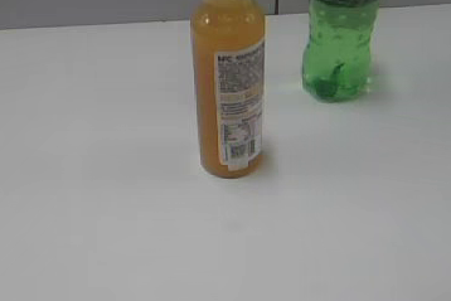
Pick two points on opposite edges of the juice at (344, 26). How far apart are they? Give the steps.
Actual span ≈ 5.5 cm
Edge pixels: (309, 24), (373, 29)
Apparent span = √((373 − 309)² + (29 − 24)²) = 64 px
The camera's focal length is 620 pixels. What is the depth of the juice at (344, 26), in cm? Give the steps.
Distance = focal length × actual span ÷ apparent span = 620 × 5.5 ÷ 64 = 53.3 cm
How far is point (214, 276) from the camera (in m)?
0.44
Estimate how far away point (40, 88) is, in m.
0.59
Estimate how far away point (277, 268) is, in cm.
44.2
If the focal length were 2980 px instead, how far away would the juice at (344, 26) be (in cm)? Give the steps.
Distance = focal length × actual span ÷ apparent span = 2980 × 5.5 ÷ 64 = 256.1 cm
